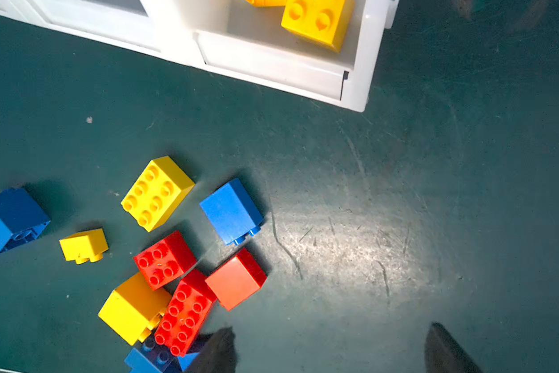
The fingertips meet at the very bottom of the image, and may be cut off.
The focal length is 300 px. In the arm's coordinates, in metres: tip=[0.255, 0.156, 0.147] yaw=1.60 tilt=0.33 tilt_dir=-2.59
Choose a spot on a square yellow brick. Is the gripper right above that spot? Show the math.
Square yellow brick: at (133, 310)
Spot straight below the gripper: (352, 220)
Offset right in the picture ≈ -0.175 m
Offset up in the picture ≈ -0.072 m
Picture right, in the arm's axes = (cos(yaw), sin(yaw)) = (cos(1.60), sin(1.60)) = (-0.029, 1.000)
Picture up, in the arm's axes = (-sin(yaw), cos(yaw)) = (-1.000, -0.029)
Move = offset right · picture right + offset up · picture up = -0.175 · (-0.029, 1.000) + (-0.072) · (-1.000, -0.029) = (0.077, -0.173) m
New position = tip + move = (0.255, 0.156) + (0.077, -0.173) = (0.332, -0.017) m
Distance to move = √(0.077² + (-0.173)²) = 0.189 m
Lined up (within 0.02 m)? 0.189 ≥ 0.02, so no
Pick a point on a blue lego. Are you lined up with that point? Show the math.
Blue lego: at (8, 219)
Spot straight below the gripper: (352, 220)
Offset right in the picture ≈ -0.288 m
Offset up in the picture ≈ -0.008 m
Picture right, in the arm's axes = (cos(yaw), sin(yaw)) = (cos(1.60), sin(1.60)) = (-0.029, 1.000)
Picture up, in the arm's axes = (-sin(yaw), cos(yaw)) = (-1.000, -0.029)
Move = offset right · picture right + offset up · picture up = -0.288 · (-0.029, 1.000) + (-0.008) · (-1.000, -0.029) = (0.016, -0.288) m
New position = tip + move = (0.255, 0.156) + (0.016, -0.288) = (0.271, -0.132) m
Distance to move = √(0.016² + (-0.288)²) = 0.288 m
Lined up (within 0.02 m)? 0.288 ≥ 0.02, so no
